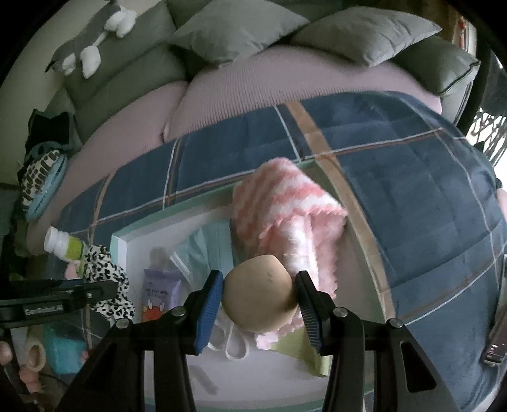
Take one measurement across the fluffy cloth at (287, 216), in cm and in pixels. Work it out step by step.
Physical size: about 10.8 cm
Edges: (233, 190), (336, 241)
Size in pixels = sqrt((336 - 233)^2 + (241 - 190)^2) = 115 px
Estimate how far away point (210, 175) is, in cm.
25.7
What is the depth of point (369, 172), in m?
0.197
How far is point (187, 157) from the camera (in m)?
0.291
